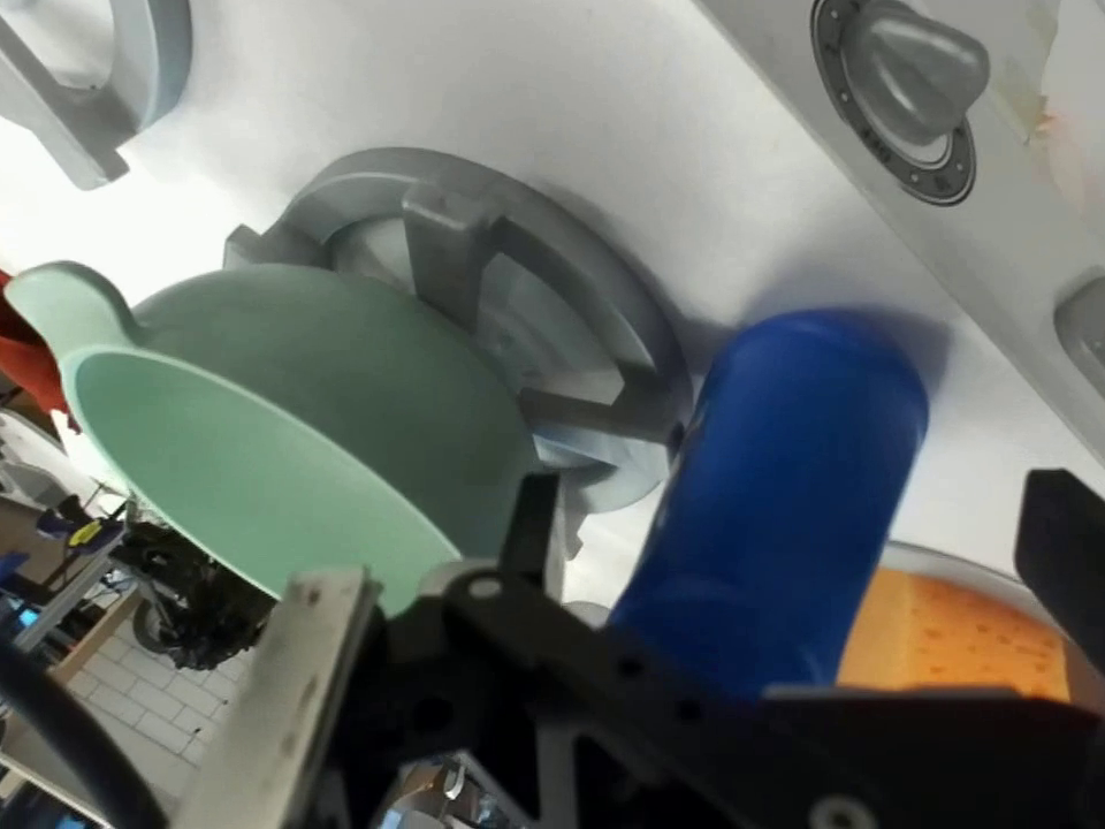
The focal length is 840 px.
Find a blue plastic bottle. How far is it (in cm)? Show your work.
Location: (764, 542)
Opposite edges: (679, 457), (884, 540)
Span in pixels = sqrt((884 - 679)^2 + (540 - 457)^2) = 221 px
Actual span ≈ 4.2 cm
Depth = focal length * actual span / span in pixels = 840 * 4.2 / 221 = 16.0 cm
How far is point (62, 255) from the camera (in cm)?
31.5
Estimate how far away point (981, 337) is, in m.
0.17
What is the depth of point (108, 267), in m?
0.31
